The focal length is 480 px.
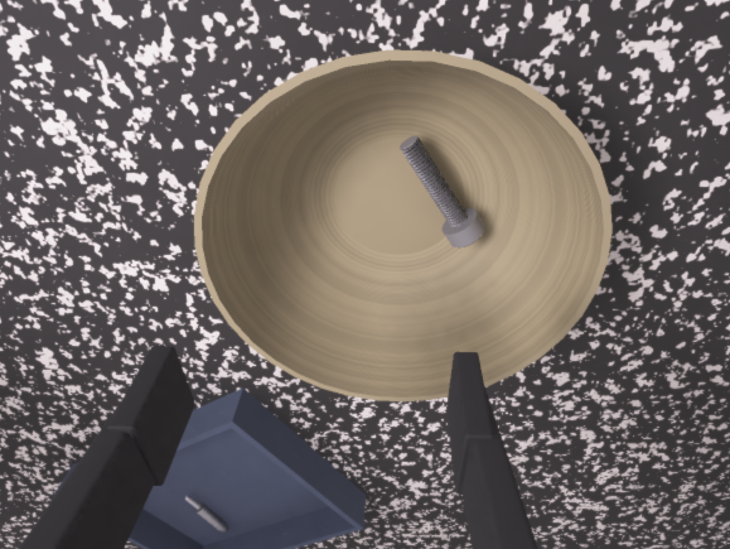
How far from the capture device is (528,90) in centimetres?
15.0

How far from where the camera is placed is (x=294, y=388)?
335mm

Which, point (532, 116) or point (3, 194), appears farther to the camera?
point (3, 194)

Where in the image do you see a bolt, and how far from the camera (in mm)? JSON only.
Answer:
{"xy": [458, 218], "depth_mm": 227}

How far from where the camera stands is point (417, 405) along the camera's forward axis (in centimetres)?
33.9

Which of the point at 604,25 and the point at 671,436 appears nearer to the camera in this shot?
the point at 604,25

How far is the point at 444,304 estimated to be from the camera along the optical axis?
258mm

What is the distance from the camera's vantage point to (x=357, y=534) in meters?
0.451

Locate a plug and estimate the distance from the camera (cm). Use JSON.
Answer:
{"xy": [208, 515], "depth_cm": 42.4}

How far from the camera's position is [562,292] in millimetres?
212

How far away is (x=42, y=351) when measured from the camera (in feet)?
1.072

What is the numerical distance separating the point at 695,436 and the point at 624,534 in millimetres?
143

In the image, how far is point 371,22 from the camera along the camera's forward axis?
0.647 ft

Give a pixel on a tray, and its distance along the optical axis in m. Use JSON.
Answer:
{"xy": [243, 490], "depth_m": 0.410}

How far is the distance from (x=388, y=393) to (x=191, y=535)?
339mm

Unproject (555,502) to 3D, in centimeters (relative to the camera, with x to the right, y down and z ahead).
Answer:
(16.0, 19.2, 40.3)

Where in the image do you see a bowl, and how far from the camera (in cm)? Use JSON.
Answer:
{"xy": [370, 236], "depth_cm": 25.4}

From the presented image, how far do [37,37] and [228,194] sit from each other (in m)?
0.111

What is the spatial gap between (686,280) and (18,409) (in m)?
0.461

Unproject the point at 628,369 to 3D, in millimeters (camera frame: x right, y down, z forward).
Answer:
(171, 61, 307)

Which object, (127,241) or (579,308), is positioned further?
(127,241)
